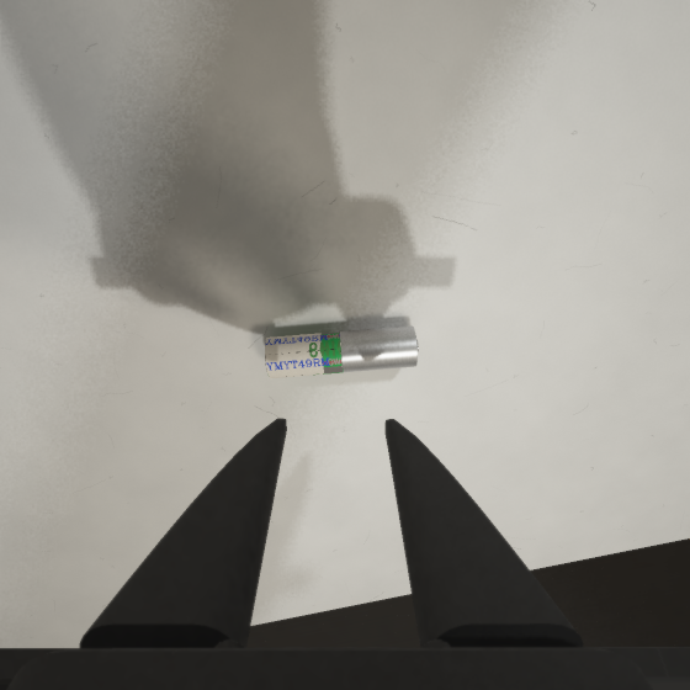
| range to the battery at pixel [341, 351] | 19cm |
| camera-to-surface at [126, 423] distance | 23cm |
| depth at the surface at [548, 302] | 20cm |
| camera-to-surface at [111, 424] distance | 23cm |
